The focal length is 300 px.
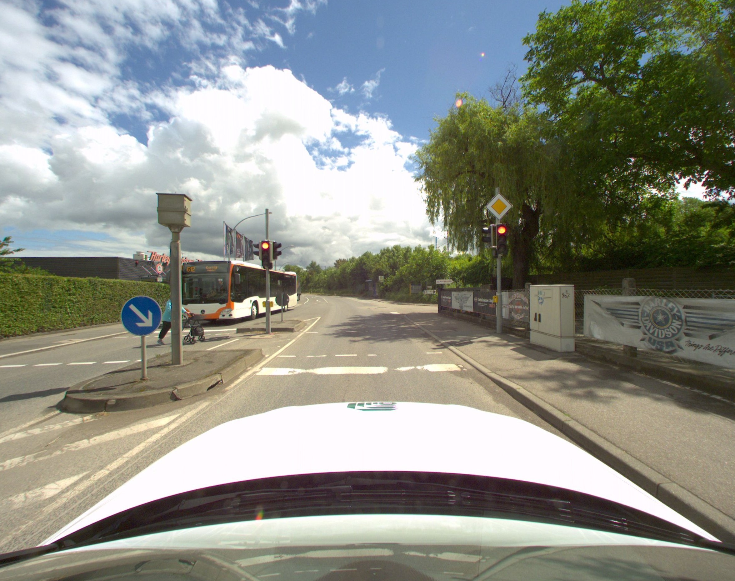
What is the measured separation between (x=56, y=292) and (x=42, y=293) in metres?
0.53

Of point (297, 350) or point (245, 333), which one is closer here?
point (297, 350)

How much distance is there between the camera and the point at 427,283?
1415 inches

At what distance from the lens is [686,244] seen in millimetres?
12630

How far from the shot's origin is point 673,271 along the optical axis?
13.3m

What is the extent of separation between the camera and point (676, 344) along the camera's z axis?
419 centimetres

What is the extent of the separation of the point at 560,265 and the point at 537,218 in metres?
4.48

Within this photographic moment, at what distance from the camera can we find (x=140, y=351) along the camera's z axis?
8.01 m

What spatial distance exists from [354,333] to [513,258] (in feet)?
46.2

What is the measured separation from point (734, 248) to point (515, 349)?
39.1ft

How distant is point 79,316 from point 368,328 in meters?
11.6

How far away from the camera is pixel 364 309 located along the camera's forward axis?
23.2 metres

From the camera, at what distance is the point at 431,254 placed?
35285mm

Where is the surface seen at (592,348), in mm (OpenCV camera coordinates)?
(4254, 1080, 5715)

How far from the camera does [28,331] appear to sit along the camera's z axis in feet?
33.6

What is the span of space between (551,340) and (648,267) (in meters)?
14.1

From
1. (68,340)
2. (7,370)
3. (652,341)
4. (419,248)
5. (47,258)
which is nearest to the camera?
(652,341)

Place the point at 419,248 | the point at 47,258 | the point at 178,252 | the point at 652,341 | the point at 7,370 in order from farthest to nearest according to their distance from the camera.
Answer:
the point at 419,248 > the point at 47,258 > the point at 7,370 > the point at 178,252 > the point at 652,341

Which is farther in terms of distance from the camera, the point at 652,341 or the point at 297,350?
the point at 297,350

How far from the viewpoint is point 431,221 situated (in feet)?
51.8

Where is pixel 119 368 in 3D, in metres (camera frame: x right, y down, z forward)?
(-4.87, 1.52, 5.99)

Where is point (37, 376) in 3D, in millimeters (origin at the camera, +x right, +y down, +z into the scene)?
(-6196, 1590, 5729)

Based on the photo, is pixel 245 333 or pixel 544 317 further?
pixel 245 333
